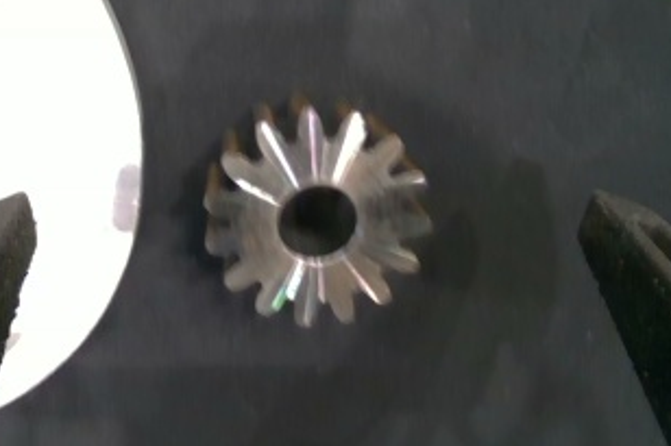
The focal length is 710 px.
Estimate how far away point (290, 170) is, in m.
0.128
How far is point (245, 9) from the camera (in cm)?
14.0
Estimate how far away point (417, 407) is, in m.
0.174
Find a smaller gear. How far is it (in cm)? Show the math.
Position in the image: (316, 212)
Opposite edges: (206, 193), (419, 236)
Size in the image = sqrt((419 - 206)^2 + (236 - 193)^2) = 217 px
True size ≈ 4.1 cm
Depth = focal length * true size / size in the image = 710 * 4.1 / 217 = 13.4 cm
